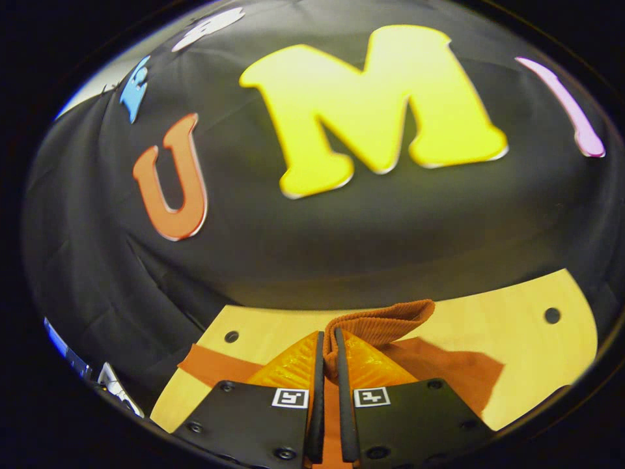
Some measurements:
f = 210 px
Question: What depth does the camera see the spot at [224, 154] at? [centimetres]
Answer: 33.9

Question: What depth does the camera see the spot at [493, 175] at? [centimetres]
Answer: 22.0

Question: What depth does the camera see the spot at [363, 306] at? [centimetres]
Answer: 47.5

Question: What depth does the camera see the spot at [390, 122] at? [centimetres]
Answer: 24.0

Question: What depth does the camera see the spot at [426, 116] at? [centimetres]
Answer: 21.7

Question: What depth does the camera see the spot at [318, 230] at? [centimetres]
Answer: 35.9

